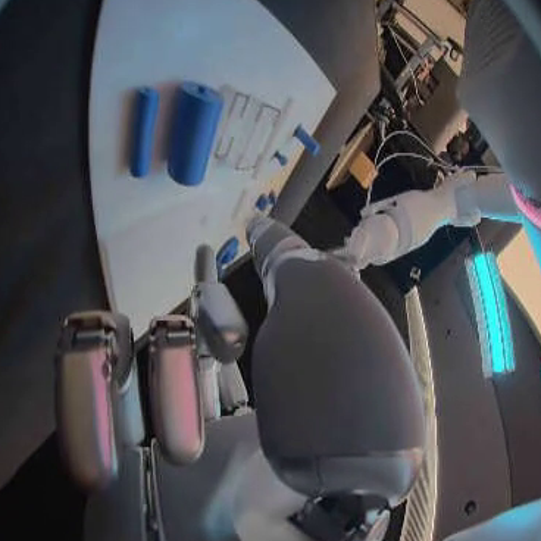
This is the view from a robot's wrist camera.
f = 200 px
> The spot at pixel (184, 153) and the spot at pixel (130, 284): which of them is farther from the lens?
the spot at pixel (130, 284)
> Could you estimate how far the spot at pixel (302, 124) is from the camera? Report lengths in m.
0.301 m
> I want to know how far the cylinders @ (191, 131) is from the camera. Report lengths in m.
0.120 m
> The spot at pixel (293, 149) is less than 0.7 m from camera, true?
yes
> depth of the spot at pixel (278, 105)
Report lengths in m.
0.220 m
